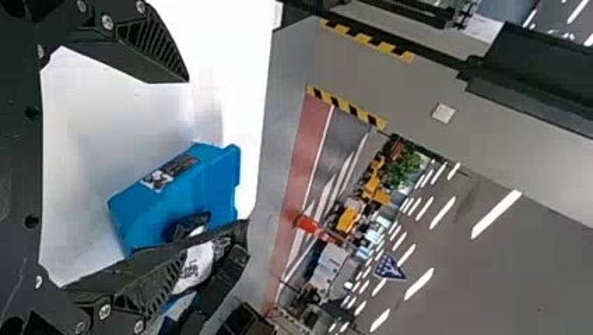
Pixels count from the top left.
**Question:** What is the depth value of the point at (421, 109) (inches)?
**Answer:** 92.4

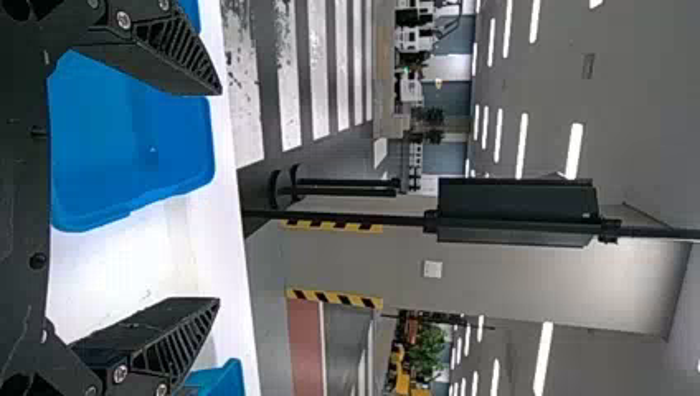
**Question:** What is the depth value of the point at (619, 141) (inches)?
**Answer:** 120.0

